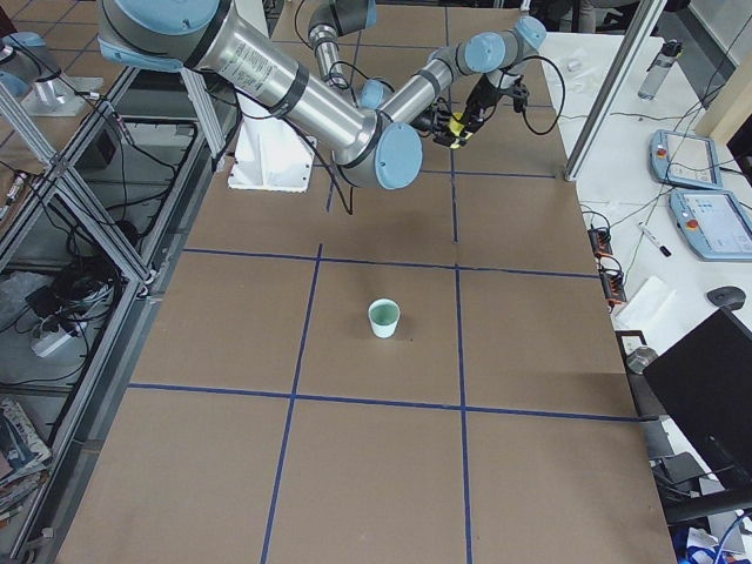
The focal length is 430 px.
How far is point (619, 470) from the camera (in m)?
0.931
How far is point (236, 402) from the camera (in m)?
1.014
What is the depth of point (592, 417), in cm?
99.4
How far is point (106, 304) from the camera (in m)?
2.003
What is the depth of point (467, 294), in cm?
118.6
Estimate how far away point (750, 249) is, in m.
1.373
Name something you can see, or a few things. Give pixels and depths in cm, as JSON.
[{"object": "orange black power strip", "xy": [609, 272], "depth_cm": 129.8}, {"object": "black monitor", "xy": [703, 378], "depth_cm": 82.7}, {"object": "clear water bottle", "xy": [672, 48], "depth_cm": 174.3}, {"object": "aluminium frame post", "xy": [644, 20], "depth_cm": 101.7}, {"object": "black computer mouse", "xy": [733, 297], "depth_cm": 127.6}, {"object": "stack of magazines", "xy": [25, 456], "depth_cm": 152.4}]
